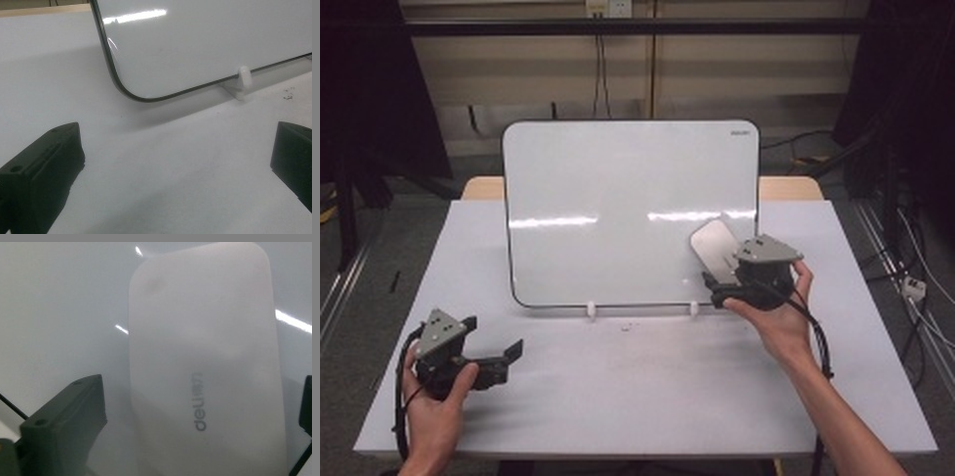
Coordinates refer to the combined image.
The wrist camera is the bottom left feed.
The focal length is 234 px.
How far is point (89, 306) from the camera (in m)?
0.13
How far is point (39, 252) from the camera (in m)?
0.14
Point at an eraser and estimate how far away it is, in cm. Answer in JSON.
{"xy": [206, 371], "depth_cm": 10.1}
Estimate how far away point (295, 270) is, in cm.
11.1
